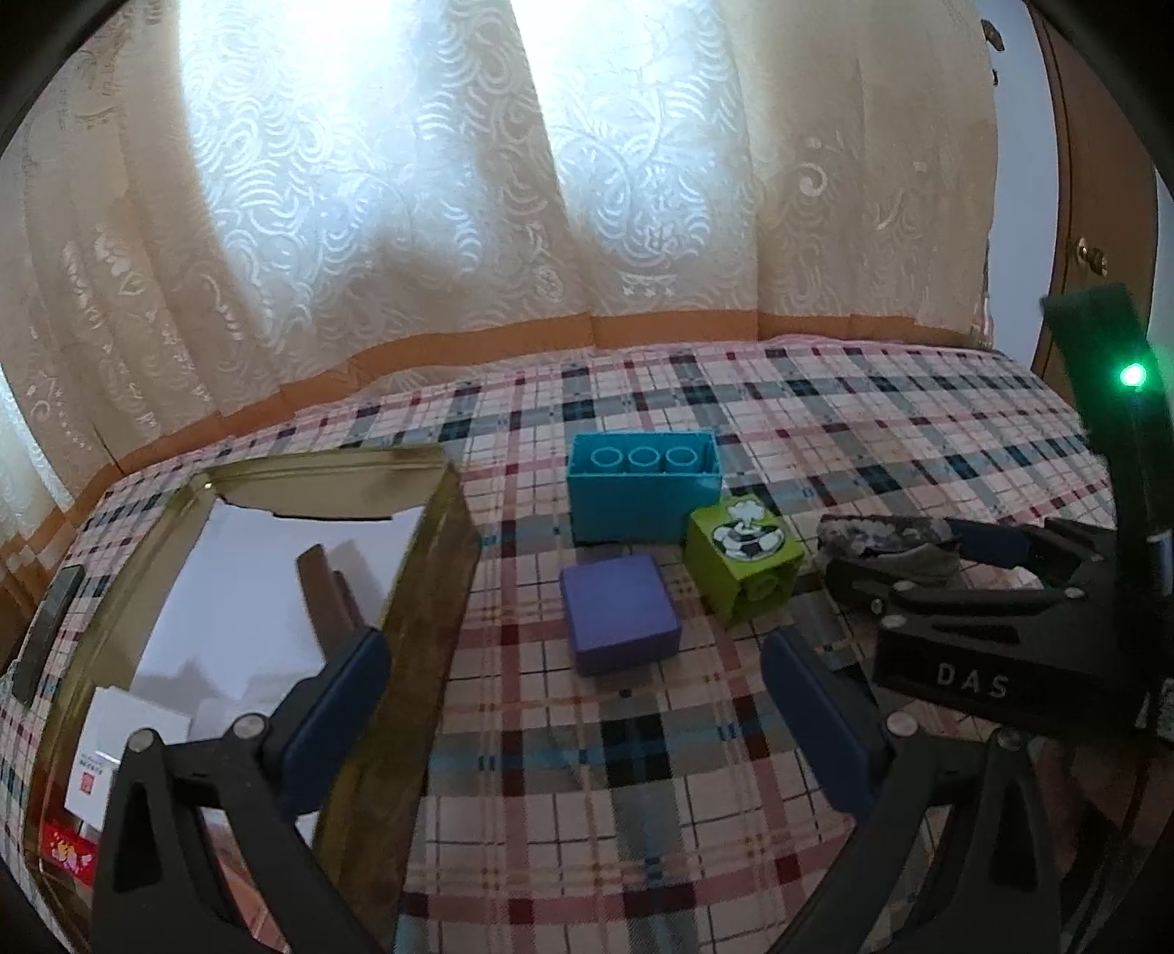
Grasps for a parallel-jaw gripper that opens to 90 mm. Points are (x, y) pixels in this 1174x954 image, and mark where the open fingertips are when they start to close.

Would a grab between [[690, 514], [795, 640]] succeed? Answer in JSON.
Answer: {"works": false, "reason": "blocked"}

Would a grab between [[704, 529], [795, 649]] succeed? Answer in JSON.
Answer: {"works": false, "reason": "blocked"}

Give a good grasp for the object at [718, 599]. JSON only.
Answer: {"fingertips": [[665, 622], [804, 539]]}

